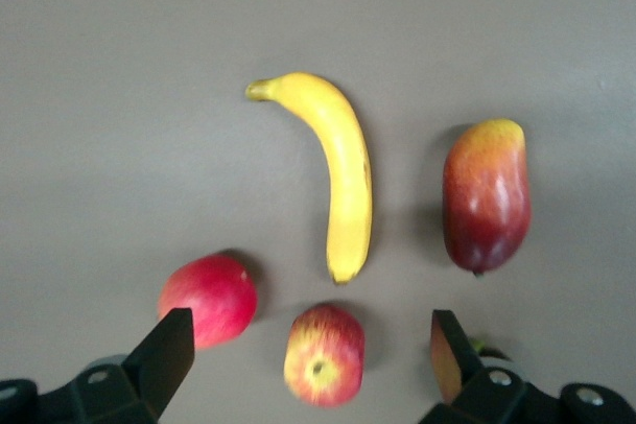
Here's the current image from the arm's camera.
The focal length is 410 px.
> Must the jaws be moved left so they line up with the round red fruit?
yes
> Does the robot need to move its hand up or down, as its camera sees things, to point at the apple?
Should be down.
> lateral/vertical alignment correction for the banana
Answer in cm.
Shift it 0.9 cm to the right and 5.6 cm up.
